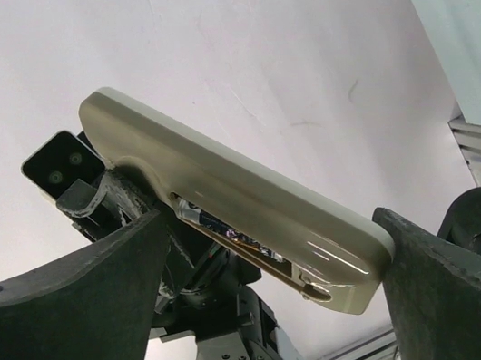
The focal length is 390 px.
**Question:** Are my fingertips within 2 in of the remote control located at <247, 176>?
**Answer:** Yes.

